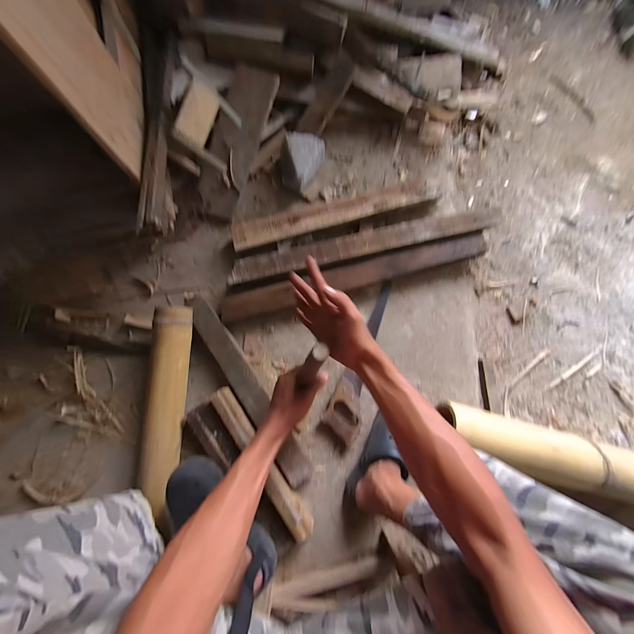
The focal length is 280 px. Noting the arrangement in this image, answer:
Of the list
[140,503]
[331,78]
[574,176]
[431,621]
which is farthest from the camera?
[574,176]

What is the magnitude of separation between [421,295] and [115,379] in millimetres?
814

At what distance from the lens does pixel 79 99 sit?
46.0 centimetres

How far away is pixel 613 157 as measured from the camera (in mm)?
892

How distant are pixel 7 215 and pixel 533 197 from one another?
1449mm

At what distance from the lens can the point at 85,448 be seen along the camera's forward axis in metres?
0.67

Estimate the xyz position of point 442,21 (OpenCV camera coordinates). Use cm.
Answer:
(40.8, -95.9, 92.1)

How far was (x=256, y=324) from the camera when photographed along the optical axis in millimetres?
732

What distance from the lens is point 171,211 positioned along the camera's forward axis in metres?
0.76

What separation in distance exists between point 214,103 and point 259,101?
5.86 inches

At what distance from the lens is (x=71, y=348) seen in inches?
27.15

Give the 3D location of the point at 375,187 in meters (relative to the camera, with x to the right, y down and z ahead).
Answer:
(0.168, -0.373, 0.816)

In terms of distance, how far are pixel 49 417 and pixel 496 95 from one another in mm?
1544

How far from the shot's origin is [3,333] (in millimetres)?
685

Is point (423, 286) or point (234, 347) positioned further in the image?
point (423, 286)

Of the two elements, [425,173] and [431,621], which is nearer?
[431,621]

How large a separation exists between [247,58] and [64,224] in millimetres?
671

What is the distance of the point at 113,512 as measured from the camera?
0.40m

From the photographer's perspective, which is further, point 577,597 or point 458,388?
point 458,388

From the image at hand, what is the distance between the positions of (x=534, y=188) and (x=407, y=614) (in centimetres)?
108.0

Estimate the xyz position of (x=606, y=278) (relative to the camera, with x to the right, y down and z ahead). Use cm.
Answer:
(85.5, -11.5, 83.8)

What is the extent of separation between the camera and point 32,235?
2.368ft

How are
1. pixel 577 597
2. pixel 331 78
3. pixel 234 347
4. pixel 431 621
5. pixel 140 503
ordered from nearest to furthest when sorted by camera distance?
pixel 577 597 → pixel 431 621 → pixel 140 503 → pixel 234 347 → pixel 331 78
